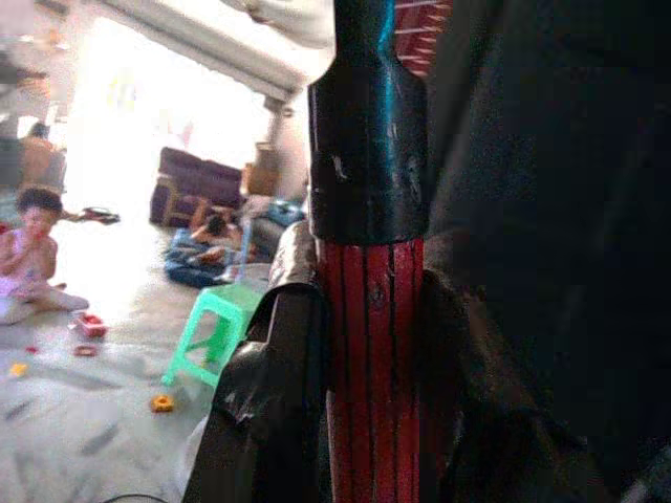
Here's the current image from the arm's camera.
<question>Can you tell how much farther the camera is from the point at <296, 242> than from the point at <376, 80> (cm)?</question>
<answer>2.4</answer>
<question>What depth does the camera see the point at <347, 297> at (cm)?</question>
<answer>8.1</answer>
<question>Based on this photo, what's the distance between the point at <296, 242> and the point at <413, 225> (cm)?</question>
<answer>2.8</answer>
<question>If I'm looking through this camera, how far away is the point at <393, 217> (cm)?</question>
<answer>7.6</answer>
<question>Along the viewing direction, how far away is the point at <421, 289> (cm)?</question>
<answer>8.6</answer>
<question>what is distance between the point at <421, 289> and the point at <376, 80>
(Unit: cm)</question>
<answer>4.1</answer>
